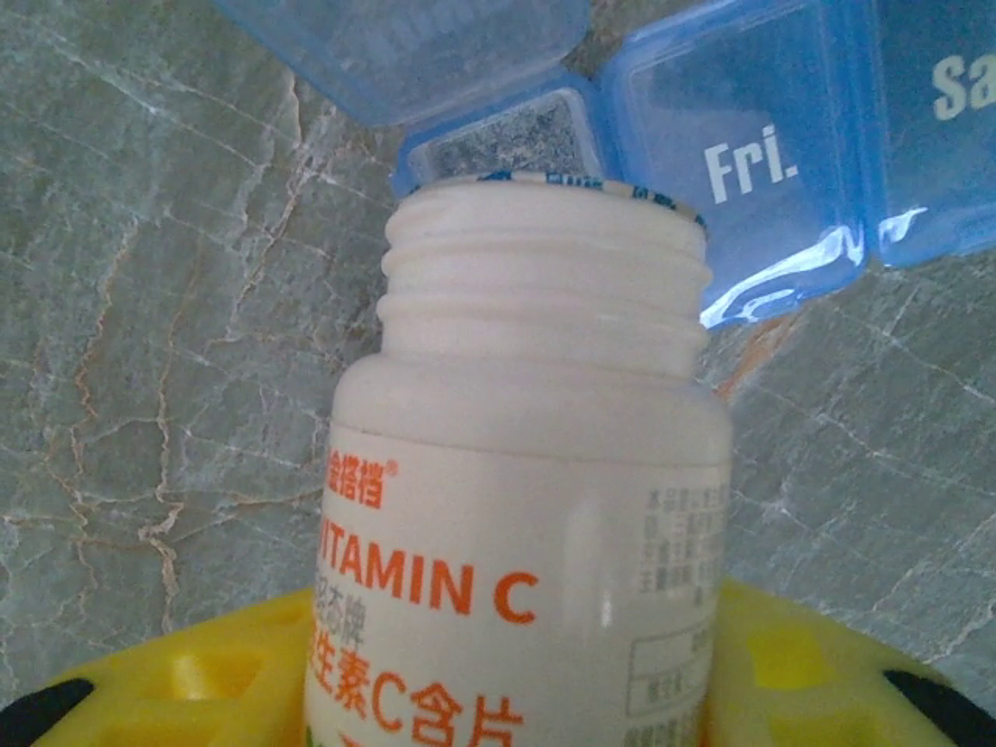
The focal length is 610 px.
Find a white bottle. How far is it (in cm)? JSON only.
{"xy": [523, 509], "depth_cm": 5.5}
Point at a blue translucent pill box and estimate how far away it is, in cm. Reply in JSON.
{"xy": [825, 128], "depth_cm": 7.5}
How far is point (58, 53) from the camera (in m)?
0.093
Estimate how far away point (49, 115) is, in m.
0.097
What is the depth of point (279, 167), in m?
0.099
